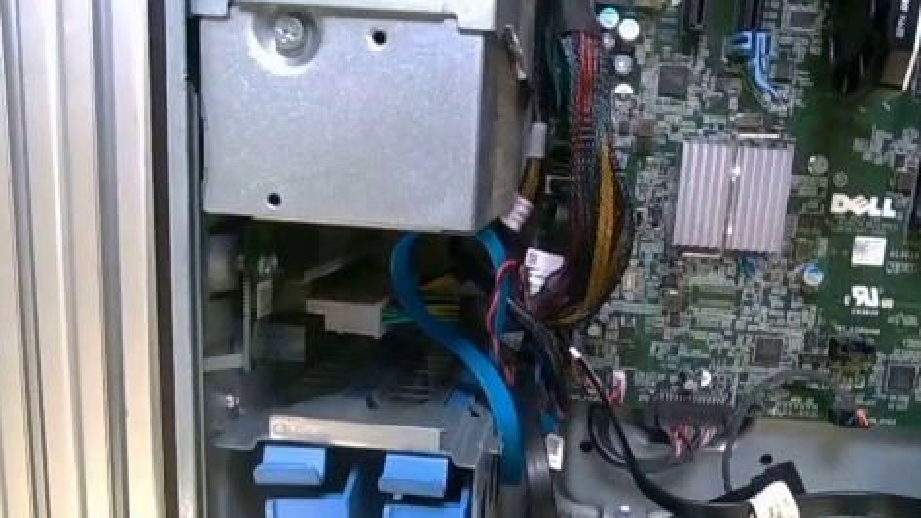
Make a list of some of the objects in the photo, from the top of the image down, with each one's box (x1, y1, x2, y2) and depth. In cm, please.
1. multicolored wire bundle: [534, 33, 635, 331]; 23.8 cm
2. silver heatsink: [672, 140, 794, 255]; 30.4 cm
3. black cable: [508, 296, 571, 411]; 24.7 cm
4. black cable: [720, 370, 857, 493]; 32.8 cm
5. black cable: [586, 405, 695, 475]; 33.4 cm

